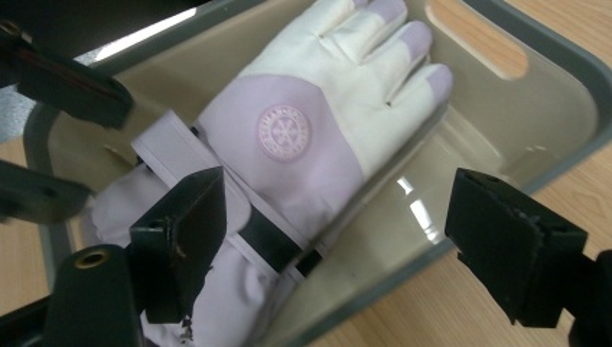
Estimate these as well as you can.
Prompt: Quick one: is the round badge @ (283, 130) under 6.3 cm wide? Answer in JSON.
Response: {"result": true}

Prompt: How far back from the lens is the round badge @ (283, 130), in centimeters? Answer in JSON.
Response: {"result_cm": 16.3}

